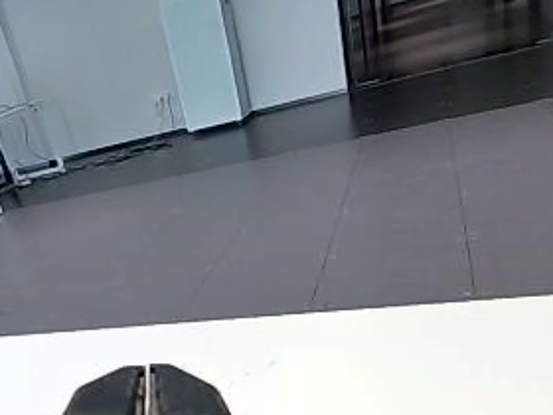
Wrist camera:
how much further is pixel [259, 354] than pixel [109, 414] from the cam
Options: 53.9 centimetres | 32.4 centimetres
32.4 centimetres
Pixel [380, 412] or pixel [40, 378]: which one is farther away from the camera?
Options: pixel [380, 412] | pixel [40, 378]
pixel [40, 378]
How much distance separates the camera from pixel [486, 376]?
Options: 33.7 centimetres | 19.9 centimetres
33.7 centimetres
